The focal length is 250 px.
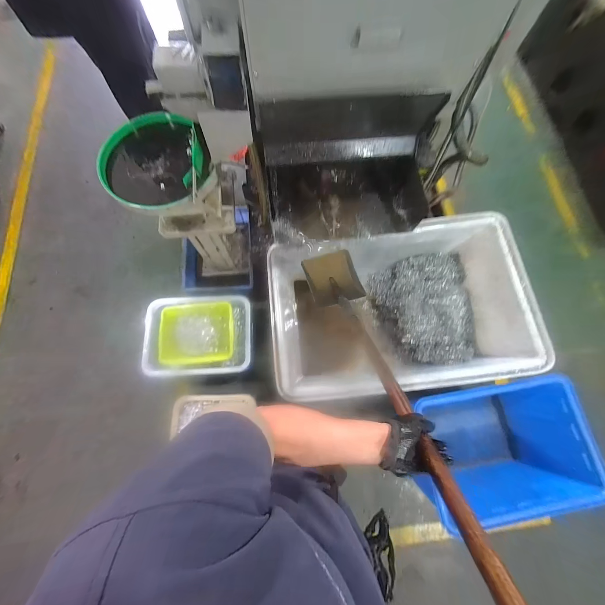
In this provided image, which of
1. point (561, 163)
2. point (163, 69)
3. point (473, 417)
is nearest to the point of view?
point (163, 69)

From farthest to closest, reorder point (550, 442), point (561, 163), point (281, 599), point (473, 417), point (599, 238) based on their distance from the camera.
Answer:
point (561, 163), point (599, 238), point (473, 417), point (550, 442), point (281, 599)

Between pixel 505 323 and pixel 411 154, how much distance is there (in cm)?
80.7

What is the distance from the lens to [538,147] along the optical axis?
180.2 centimetres

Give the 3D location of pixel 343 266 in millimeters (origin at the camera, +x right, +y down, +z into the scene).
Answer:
(160, -140, 999)

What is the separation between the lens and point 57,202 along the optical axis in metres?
1.363

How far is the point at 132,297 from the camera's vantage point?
4.904 ft

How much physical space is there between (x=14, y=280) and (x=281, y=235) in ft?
4.986

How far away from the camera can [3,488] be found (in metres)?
1.223

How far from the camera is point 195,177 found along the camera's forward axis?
31.02 inches

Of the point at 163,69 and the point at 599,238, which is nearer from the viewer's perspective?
the point at 163,69

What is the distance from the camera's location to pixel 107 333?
144.9cm

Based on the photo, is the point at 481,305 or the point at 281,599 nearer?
the point at 281,599

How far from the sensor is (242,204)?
1452mm

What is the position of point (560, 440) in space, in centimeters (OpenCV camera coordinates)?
(106.6, 56.9, 105.4)

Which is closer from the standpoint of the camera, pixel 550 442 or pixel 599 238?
pixel 550 442

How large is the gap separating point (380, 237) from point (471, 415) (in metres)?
1.103

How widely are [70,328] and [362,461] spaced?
1.647m

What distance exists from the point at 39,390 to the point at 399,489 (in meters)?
1.883

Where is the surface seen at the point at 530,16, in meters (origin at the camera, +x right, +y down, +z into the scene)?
(0.687, -0.864, 0.770)

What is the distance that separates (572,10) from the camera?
5.220ft

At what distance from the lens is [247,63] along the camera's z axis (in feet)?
2.146

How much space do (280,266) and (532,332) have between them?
106.4cm
